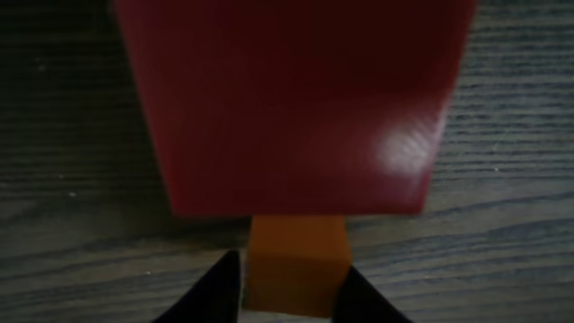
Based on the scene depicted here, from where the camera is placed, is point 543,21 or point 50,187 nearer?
point 543,21

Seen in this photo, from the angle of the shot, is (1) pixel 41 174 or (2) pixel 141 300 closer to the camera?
(1) pixel 41 174

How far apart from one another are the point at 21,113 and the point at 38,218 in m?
0.040

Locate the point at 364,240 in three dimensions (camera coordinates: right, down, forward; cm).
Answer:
(3.0, 2.7, 10.2)

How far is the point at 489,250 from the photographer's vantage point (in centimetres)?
10.4

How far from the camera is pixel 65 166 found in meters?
0.089

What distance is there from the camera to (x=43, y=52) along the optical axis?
72 millimetres

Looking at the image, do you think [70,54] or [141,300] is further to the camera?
[141,300]

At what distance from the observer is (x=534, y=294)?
4.54 inches

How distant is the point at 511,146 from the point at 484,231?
33 mm

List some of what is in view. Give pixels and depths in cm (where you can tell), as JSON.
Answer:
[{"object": "much larger red cube", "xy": [292, 99]}, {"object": "small orange cube", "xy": [296, 256], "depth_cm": 7.5}]

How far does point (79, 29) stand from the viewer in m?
0.069

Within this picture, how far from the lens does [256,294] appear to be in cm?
8.0

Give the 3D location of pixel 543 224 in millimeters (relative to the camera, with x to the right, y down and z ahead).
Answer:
(89, 21, 97)

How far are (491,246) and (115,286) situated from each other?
5.73 inches

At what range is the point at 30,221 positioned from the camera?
0.332ft

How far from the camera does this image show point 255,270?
0.253ft

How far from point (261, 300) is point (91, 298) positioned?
8.9cm
